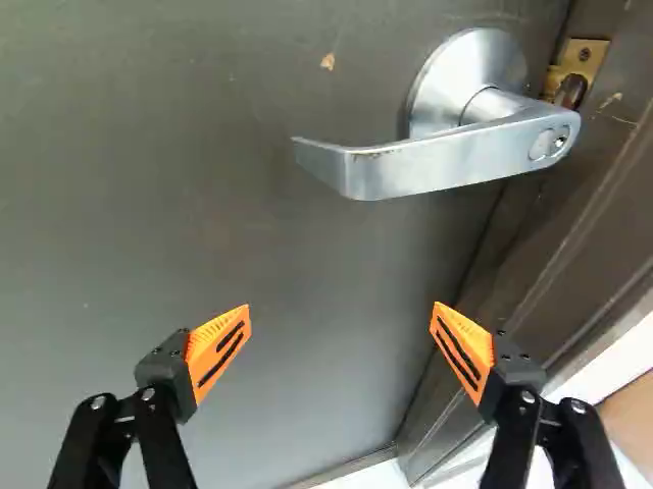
Tell me: the surface at x=493, y=383 or the surface at x=200, y=338, which is nearer the camera? Reply in plain English.
Looking at the surface at x=493, y=383 and the surface at x=200, y=338, the camera sits closer to the surface at x=493, y=383.

Which of the surface at x=88, y=450 or the surface at x=497, y=361 is the shorter distance from the camera? Reply in plain English.
Checking the surface at x=88, y=450 against the surface at x=497, y=361, the one with less depth is the surface at x=88, y=450.

Estimate the camera's range to the surface at x=119, y=446. Reply in plain English.
The z-distance from the camera to the surface at x=119, y=446 is 10.0 cm.

how far is the surface at x=119, y=446 from the surface at x=497, y=361 in real life
Reply in plain English.
Straight-line distance, the surface at x=497, y=361 to the surface at x=119, y=446: 17.6 cm.

So how far away from us is the surface at x=516, y=391 in this picture? Reply in plain English.
Measured from the camera, the surface at x=516, y=391 is 10.7 cm away.

Give an estimate of the distance between the surface at x=88, y=450 and the surface at x=200, y=338. Reply in plain English.
The surface at x=88, y=450 and the surface at x=200, y=338 are 5.9 cm apart.

